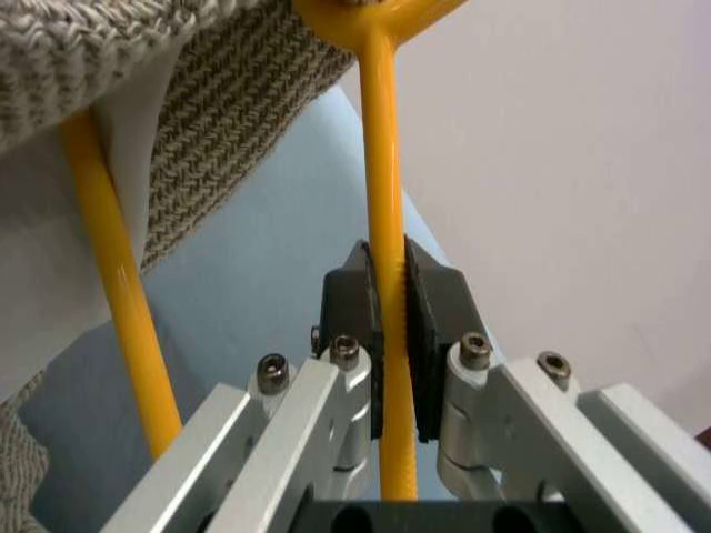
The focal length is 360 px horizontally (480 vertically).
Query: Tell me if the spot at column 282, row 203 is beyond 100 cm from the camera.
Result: Nope
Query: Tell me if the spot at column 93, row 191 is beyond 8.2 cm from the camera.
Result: Yep
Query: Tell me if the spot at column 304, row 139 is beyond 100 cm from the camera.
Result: Nope
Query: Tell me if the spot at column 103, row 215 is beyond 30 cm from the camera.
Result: Nope
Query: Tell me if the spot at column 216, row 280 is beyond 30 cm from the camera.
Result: Yep
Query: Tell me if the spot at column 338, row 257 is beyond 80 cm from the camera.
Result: Nope
